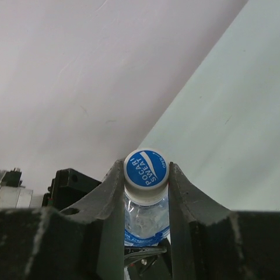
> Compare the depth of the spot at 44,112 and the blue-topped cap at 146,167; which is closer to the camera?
the blue-topped cap at 146,167
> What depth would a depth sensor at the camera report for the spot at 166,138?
0.710 metres
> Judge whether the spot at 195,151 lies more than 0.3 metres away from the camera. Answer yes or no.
yes
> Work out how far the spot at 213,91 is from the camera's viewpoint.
0.635 metres
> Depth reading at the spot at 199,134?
0.610 metres
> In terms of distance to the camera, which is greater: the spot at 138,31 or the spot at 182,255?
the spot at 138,31
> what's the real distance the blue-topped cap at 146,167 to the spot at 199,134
0.500 metres
